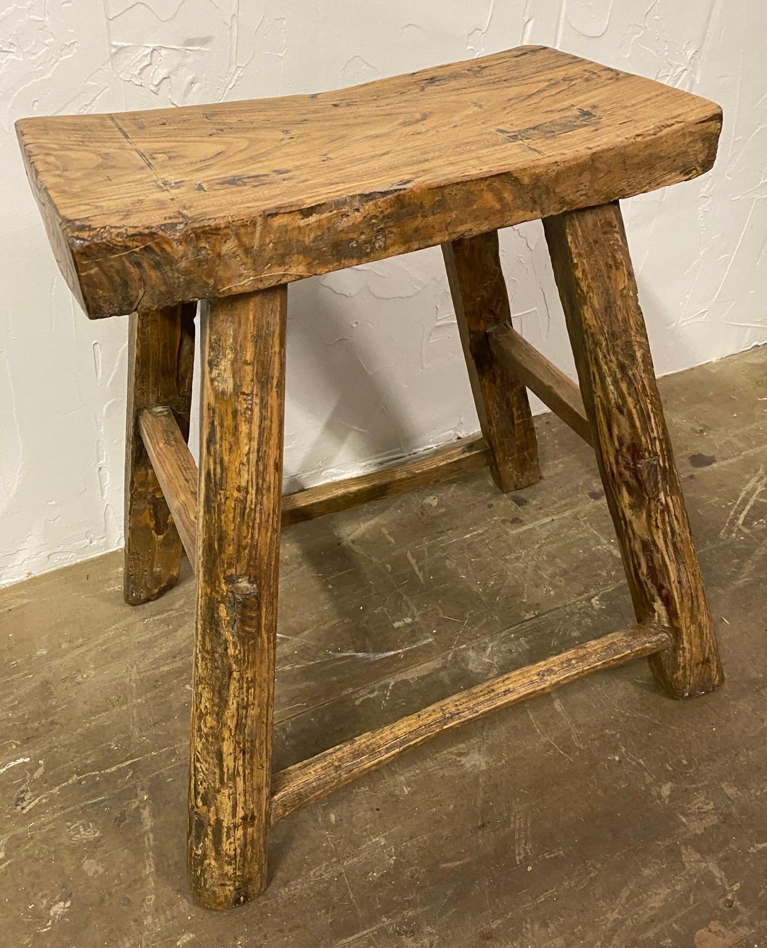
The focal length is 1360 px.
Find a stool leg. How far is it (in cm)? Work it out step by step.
Position in the image: (235, 595)
Edges: (225, 907), (244, 295)
Apparent span = sqrt((244 - 225)^2 + (907 - 295)^2) = 612 px
Physical span ≈ 40.5 cm
Distance from the camera = focal length * physical span / apparent span = 1360 * 40.5 / 612 = 90.0 cm
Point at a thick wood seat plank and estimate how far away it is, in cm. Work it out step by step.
Position in the image: (345, 175)
Edges: (46, 222), (720, 113)
Apparent span = sqrt((720 - 46)^2 + (222 - 113)^2) = 683 px
Physical span ≈ 43.5 cm
Distance from the camera = focal length * physical span / apparent span = 1360 * 43.5 / 683 = 86.6 cm
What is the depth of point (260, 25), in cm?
111.1
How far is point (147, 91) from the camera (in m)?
1.100
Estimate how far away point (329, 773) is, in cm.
96.6
